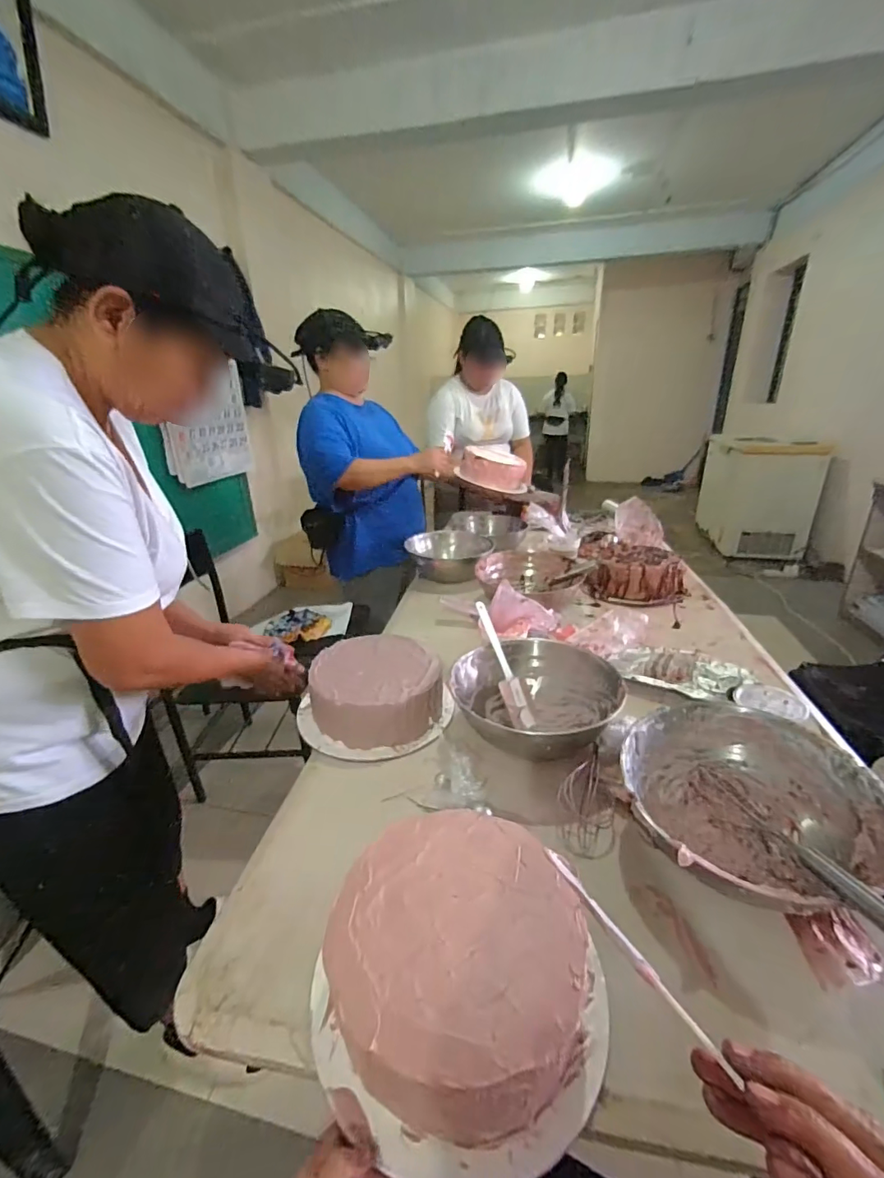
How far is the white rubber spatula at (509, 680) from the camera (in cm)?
75.8
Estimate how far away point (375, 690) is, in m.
0.69
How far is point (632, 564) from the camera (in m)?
1.10
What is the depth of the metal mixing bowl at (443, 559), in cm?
127.8
